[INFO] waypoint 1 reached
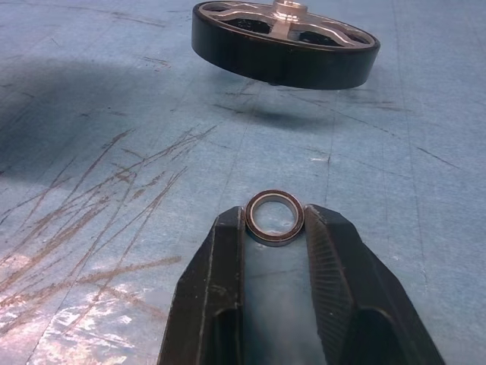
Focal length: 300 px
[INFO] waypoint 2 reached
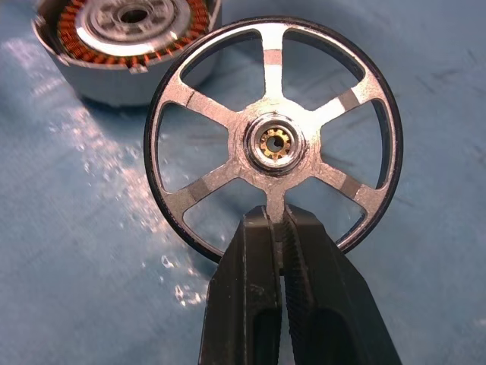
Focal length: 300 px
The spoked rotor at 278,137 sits 9.7 cm from the camera.
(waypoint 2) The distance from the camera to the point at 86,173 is 15.4 cm.
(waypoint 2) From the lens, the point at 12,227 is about 14.3 cm away.
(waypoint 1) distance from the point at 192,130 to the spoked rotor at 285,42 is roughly 5.4 cm
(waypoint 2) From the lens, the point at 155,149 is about 9.7 cm away.
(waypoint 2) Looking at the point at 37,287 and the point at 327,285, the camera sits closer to the point at 327,285.
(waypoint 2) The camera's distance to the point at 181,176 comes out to 15.0 cm.
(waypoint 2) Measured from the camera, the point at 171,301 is 12.7 cm away.
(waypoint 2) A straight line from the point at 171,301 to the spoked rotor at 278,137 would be 8.3 cm long.
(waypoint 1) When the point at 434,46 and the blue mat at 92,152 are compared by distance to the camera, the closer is the blue mat at 92,152.
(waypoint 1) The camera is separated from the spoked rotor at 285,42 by 11.1 cm.
